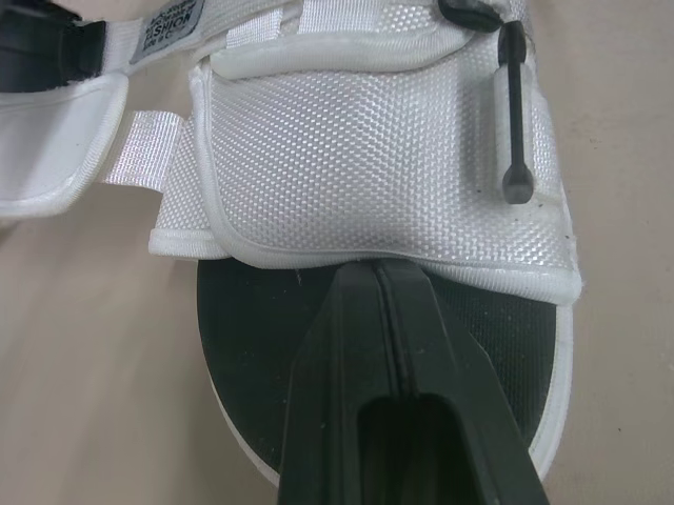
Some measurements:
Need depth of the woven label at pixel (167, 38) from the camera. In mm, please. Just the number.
113
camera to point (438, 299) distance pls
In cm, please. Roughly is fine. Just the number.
7
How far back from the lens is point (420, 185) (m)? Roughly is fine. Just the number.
0.09
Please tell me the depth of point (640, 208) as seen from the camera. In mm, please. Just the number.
99
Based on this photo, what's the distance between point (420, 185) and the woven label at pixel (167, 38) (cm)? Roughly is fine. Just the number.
8
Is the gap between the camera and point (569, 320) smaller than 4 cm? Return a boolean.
False
